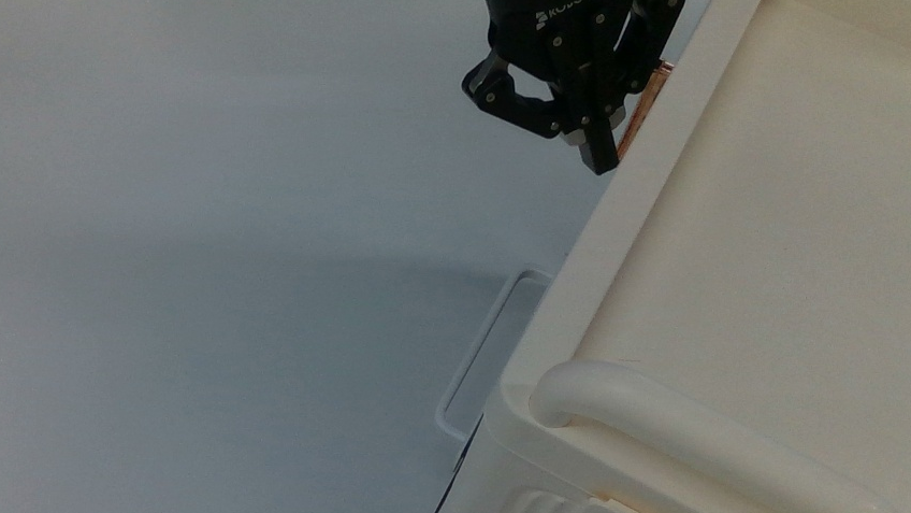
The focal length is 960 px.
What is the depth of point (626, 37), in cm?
55.2
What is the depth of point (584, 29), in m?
0.522
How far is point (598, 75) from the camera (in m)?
0.536
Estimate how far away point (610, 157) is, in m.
0.581
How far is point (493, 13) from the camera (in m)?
0.513
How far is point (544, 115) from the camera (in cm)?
54.8
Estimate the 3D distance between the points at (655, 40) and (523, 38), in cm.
8.0
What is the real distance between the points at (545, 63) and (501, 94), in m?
0.029
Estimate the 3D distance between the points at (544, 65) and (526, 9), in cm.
4.6
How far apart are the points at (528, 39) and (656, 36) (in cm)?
7.8
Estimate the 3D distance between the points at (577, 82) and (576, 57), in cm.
1.3
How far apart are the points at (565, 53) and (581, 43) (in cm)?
1.6
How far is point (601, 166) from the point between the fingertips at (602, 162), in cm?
1.3
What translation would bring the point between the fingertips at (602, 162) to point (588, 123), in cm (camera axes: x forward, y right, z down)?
-3.4, -1.8, -1.7
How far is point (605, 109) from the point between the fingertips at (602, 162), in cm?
4.5
